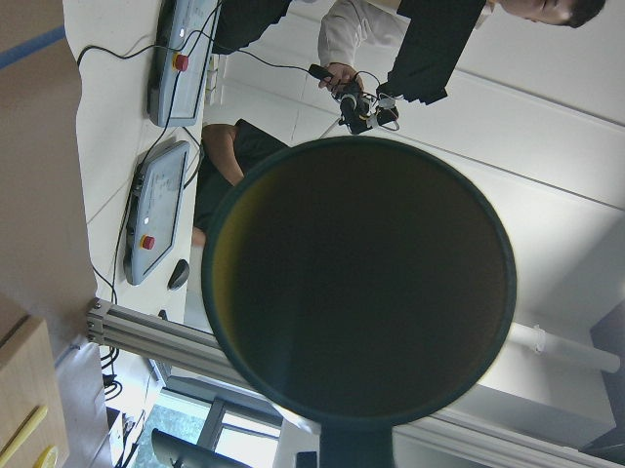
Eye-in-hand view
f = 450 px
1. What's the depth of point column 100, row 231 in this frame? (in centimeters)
Approximately 82.1cm
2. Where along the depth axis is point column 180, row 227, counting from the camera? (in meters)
Approximately 1.301m
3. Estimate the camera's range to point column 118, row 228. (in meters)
Approximately 0.892m
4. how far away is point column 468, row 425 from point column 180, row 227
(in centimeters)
Approximately 93.8cm
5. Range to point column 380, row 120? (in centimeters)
Approximately 109.4cm
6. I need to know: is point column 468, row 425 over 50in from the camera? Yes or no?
No
